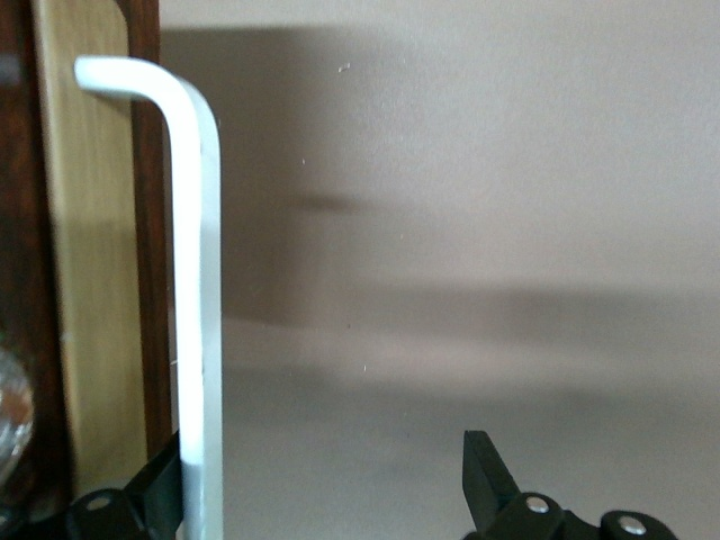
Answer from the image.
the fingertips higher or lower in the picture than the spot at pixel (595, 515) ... higher
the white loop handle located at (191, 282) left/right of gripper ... left
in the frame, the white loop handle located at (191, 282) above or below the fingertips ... above
